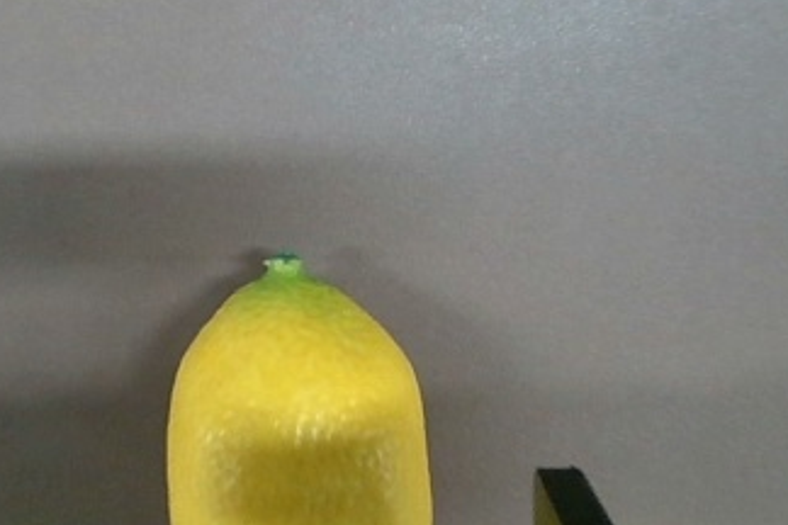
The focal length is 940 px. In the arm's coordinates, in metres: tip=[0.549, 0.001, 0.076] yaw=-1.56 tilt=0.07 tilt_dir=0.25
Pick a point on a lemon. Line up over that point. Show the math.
Lemon: at (300, 465)
Where the gripper would land: (268, 435)
Error right in the picture ≈ 0.007 m
Error up in the picture ≈ -0.006 m
Picture right, in the arm's axes = (cos(yaw), sin(yaw)) = (cos(-1.56), sin(-1.56)) = (0.011, -1.000)
Picture up, in the arm's axes = (-sin(yaw), cos(yaw)) = (1.000, 0.011)
Move = error right × picture right + error up × picture up = 0.007 × (0.011, -1.000) + (-0.006) × (1.000, 0.011) = (-0.006, -0.007) m
Target = tip + move = (0.549, 0.001) + (-0.006, -0.007) = (0.543, -0.006) m
Distance to move = √((-0.006)² + (-0.007)²) = 0.009 m
Lined up before the move (within 0.02 m)? 0.009 < 0.02, so yes
